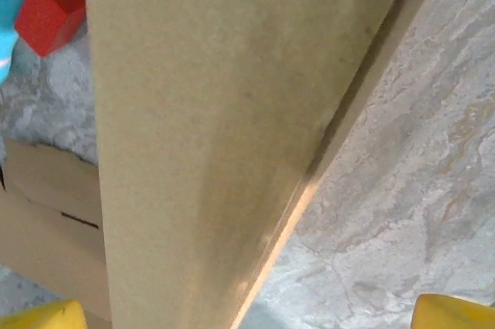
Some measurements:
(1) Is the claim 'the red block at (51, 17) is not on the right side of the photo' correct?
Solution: Yes
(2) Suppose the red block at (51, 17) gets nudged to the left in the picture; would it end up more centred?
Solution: No
